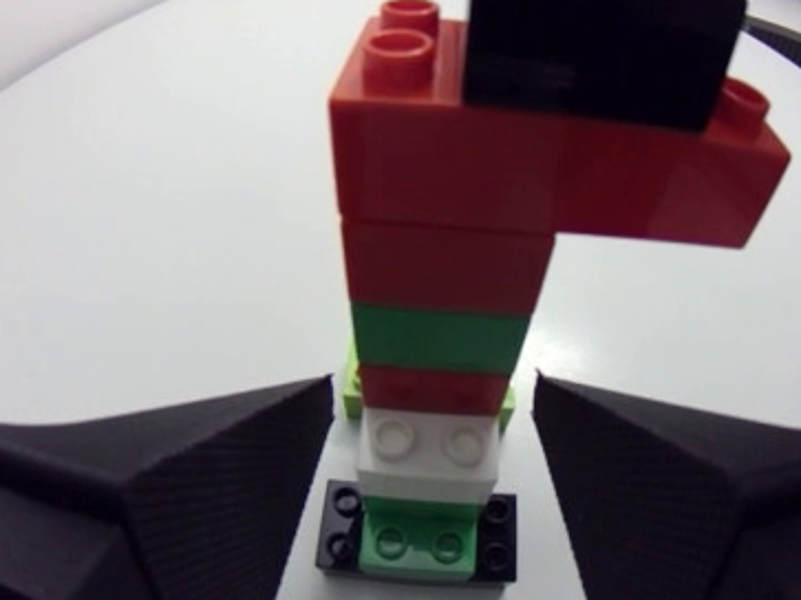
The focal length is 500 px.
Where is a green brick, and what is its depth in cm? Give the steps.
Pixel: (411, 338)
Edge pixels: (356, 333), (519, 346)
Size in pixels = √((519 − 356)² + (346 − 333)²) = 164 px
Real size ≈ 3.2 cm
Depth = focal length × real size / size in pixels = 500 × 3.2 / 164 = 9.8 cm
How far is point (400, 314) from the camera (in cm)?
9.1
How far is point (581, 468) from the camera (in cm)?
9.1
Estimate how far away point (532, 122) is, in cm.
6.1
